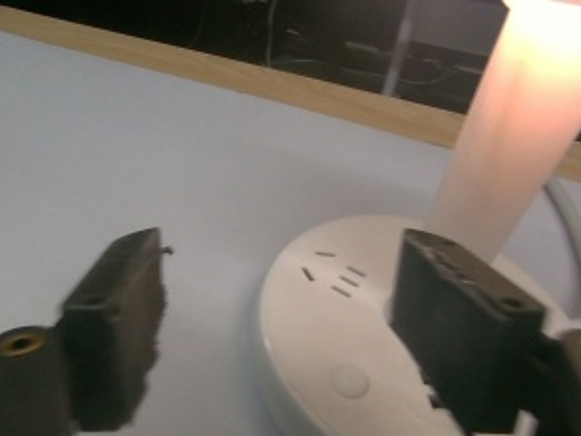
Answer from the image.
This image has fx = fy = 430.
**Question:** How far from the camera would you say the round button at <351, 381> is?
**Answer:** Roughly 14.0 centimetres from the viewpoint.

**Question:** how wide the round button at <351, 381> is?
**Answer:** Around 1.2 centimetres across.

